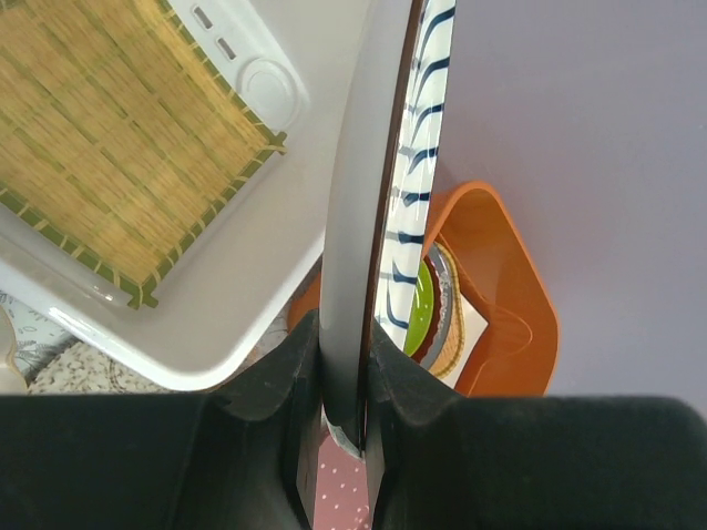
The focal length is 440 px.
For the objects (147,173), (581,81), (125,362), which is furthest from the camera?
(581,81)

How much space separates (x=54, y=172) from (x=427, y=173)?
279mm

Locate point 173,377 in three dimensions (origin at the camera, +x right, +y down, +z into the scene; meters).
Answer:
(-0.111, 0.069, 0.264)

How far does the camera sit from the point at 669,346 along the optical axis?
1.998 ft

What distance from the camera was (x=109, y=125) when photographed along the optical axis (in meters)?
0.342

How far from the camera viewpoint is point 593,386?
2.673 feet

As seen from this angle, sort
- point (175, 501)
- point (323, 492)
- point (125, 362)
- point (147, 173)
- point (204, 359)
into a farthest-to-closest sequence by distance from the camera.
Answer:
point (323, 492) → point (147, 173) → point (204, 359) → point (125, 362) → point (175, 501)

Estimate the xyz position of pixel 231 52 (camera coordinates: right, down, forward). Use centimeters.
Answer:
(-11.9, -20.6, 41.8)

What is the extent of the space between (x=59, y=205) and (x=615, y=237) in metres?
0.565

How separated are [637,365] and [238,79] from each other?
70.8 cm

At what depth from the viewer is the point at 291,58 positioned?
1.495 ft

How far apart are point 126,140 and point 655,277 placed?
59.2cm

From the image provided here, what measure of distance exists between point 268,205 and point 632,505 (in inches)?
16.15

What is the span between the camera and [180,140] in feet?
1.259

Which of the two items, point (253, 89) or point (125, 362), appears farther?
point (253, 89)

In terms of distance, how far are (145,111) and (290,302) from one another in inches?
10.04

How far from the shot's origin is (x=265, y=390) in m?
0.082

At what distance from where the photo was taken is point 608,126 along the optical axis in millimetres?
418

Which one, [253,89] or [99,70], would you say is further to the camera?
[253,89]

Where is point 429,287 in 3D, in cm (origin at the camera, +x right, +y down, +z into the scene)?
(10.0, 3.0, 57.3)

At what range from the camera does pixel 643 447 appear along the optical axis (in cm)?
3.2

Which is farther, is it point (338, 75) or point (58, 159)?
point (338, 75)

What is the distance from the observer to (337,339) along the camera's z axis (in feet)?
0.337
